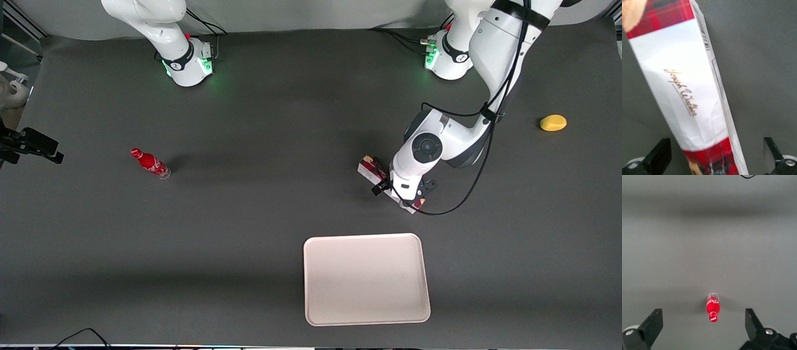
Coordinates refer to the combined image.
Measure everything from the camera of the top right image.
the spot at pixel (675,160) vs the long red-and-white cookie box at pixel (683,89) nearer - the long red-and-white cookie box at pixel (683,89)
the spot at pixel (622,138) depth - 19.8 cm
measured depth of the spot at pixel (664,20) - 8.4 cm
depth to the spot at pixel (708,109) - 9.4 cm
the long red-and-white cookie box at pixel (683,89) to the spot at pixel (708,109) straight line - 1.8 cm
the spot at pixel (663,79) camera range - 9.1 cm
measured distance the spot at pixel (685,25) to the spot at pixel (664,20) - 1.1 cm
